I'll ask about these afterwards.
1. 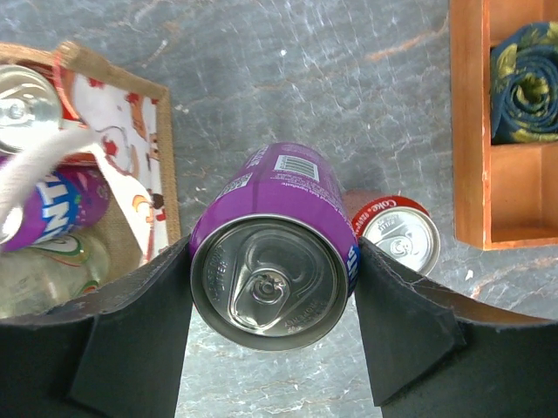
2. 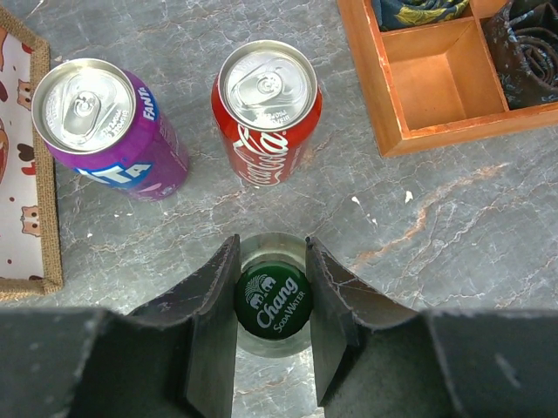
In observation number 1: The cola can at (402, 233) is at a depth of 22.4 cm.
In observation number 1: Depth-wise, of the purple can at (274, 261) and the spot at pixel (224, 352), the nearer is the purple can at (274, 261).
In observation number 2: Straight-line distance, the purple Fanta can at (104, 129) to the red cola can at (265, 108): 8.6 cm.
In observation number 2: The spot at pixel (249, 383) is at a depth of 26.7 cm.
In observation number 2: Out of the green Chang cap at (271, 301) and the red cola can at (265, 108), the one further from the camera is the red cola can.
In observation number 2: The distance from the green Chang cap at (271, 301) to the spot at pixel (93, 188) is 23.6 cm.
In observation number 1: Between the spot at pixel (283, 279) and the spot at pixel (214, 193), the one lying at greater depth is the spot at pixel (214, 193).
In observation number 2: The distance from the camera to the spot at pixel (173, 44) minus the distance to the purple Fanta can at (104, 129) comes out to 13.0 cm.
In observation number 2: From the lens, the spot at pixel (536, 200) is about 30.4 cm away.
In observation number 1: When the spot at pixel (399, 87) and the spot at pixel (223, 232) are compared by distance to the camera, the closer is the spot at pixel (223, 232).
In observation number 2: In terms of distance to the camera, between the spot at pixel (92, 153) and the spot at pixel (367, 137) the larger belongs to the spot at pixel (367, 137).
